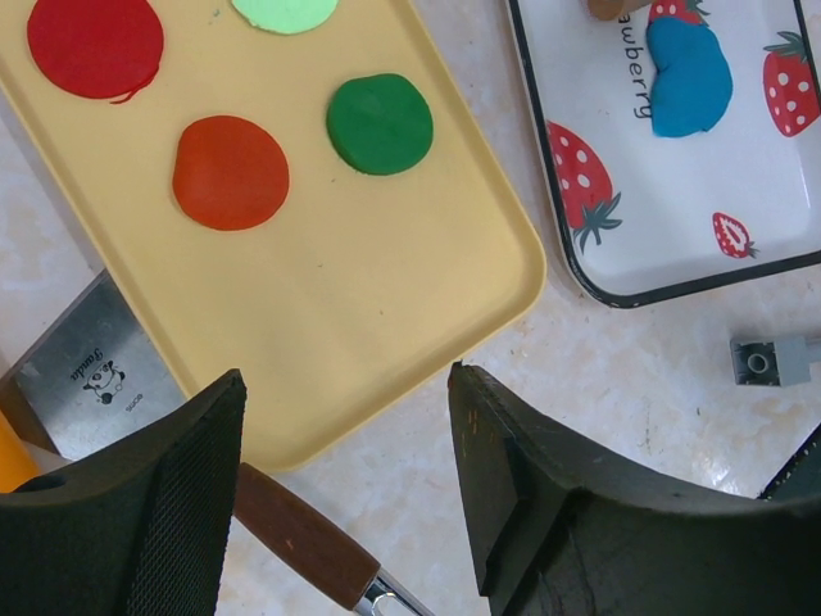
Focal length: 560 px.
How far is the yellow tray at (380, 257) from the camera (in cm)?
31.6
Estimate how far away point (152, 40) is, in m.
0.284
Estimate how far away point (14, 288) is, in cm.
25.9
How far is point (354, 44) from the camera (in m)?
0.322
